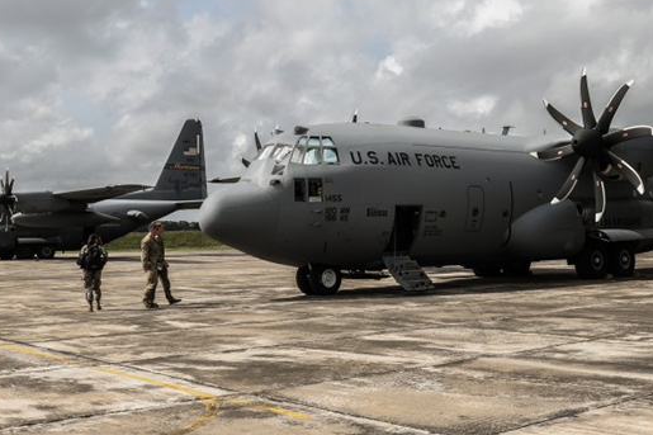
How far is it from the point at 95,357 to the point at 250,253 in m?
8.39

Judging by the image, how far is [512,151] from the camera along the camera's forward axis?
78.9ft

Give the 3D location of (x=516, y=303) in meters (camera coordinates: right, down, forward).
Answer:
(3.97, 1.80, 17.42)

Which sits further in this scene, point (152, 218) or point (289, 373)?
point (152, 218)

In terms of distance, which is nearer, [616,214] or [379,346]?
[379,346]

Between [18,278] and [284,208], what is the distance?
16072mm

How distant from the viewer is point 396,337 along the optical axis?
486 inches

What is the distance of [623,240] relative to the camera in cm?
2431

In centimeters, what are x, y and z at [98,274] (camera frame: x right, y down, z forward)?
(-483, 120, 1824)

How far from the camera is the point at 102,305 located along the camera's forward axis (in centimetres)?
1964

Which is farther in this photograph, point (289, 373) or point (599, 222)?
point (599, 222)

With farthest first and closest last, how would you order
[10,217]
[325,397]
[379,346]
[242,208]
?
[10,217], [242,208], [379,346], [325,397]

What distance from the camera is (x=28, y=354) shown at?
11.6 m

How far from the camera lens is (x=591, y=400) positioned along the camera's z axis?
25.0ft

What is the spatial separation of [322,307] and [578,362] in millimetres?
8350

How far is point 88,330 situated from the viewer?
1441cm

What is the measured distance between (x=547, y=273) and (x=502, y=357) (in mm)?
19058

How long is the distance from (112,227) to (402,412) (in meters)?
44.3

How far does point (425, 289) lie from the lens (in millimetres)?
21070

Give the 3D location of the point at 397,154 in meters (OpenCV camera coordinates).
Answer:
(1.79, -1.59, 20.97)

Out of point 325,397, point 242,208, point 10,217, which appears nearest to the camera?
point 325,397

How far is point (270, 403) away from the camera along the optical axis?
25.8 feet

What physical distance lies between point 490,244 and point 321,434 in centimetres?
1727
